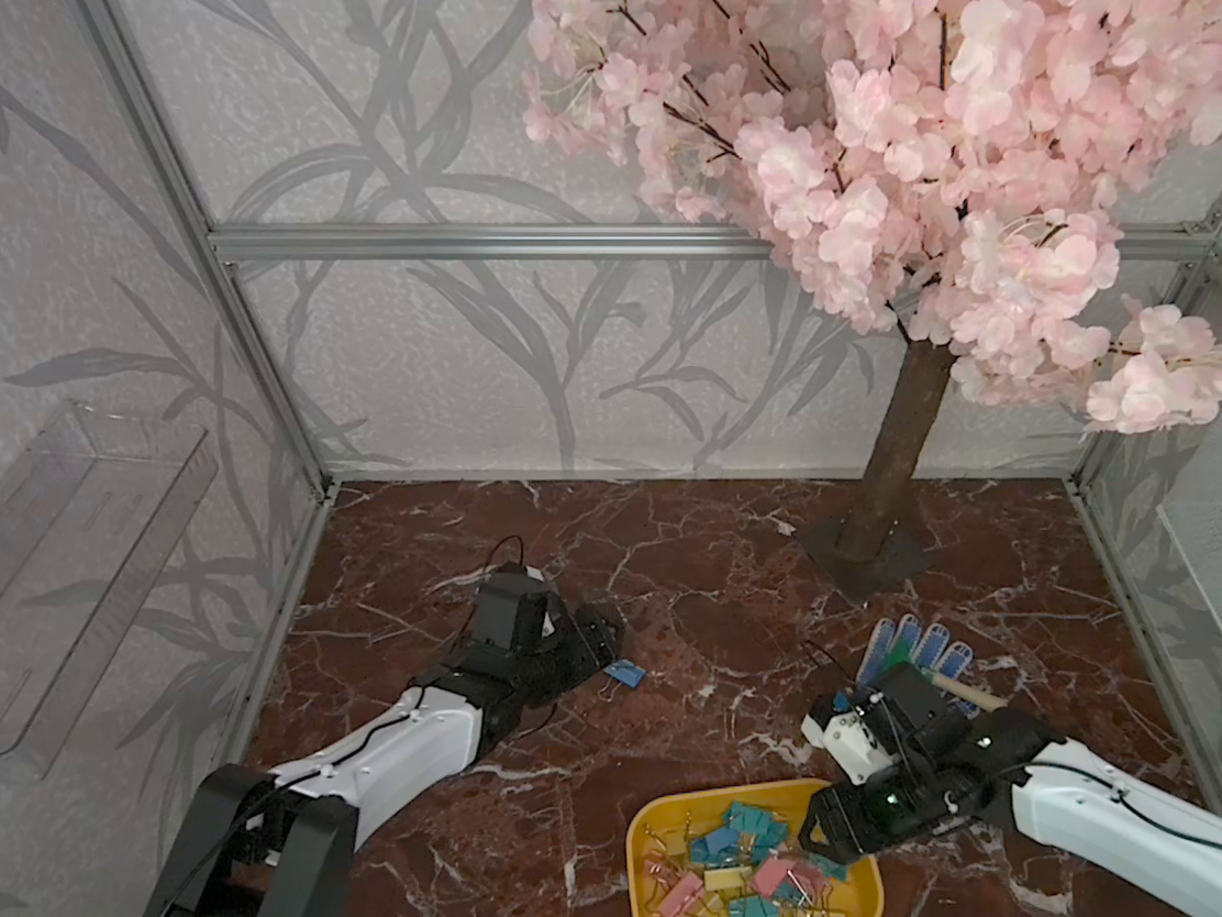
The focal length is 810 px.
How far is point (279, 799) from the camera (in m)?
0.480
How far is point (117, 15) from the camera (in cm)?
78.2
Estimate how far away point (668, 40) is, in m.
0.637
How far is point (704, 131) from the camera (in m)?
0.582
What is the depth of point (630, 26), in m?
0.650
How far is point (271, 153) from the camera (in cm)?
90.0
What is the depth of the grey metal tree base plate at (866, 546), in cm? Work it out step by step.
True span: about 11.5 cm
Edges: (833, 573), (898, 519)
Span in the image = sqrt((898 - 833)^2 + (573 - 519)^2) = 85 px
Distance from the camera = focal length * true span / span in the image = 810 * 11.5 / 85 = 109.6 cm
